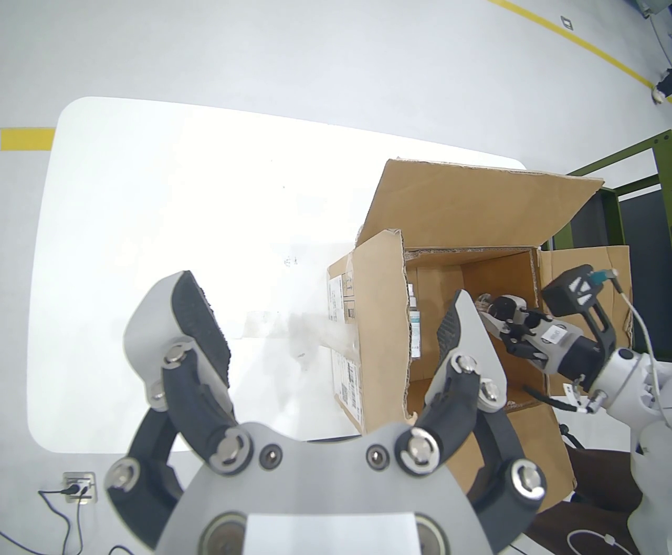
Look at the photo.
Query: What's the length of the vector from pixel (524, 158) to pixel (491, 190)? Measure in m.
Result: about 1.656 m
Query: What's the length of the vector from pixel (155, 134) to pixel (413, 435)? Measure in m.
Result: about 0.564 m
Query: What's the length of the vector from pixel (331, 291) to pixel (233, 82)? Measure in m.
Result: about 1.180 m
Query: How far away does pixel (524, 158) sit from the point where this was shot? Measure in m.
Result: about 1.429 m
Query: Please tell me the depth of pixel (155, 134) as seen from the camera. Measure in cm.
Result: about 41.9 cm
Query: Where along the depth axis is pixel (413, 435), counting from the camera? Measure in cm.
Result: about 6.1 cm
